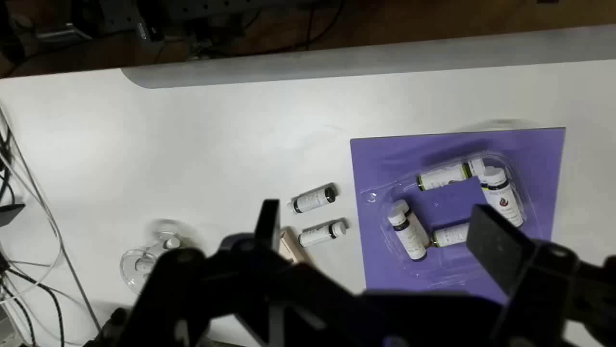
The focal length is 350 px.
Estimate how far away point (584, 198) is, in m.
0.451
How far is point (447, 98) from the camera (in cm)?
44.8
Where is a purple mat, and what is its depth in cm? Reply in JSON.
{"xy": [382, 164], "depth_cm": 50.6}
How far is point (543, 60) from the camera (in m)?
0.402
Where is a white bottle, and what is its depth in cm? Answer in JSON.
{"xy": [318, 234], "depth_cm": 56.5}
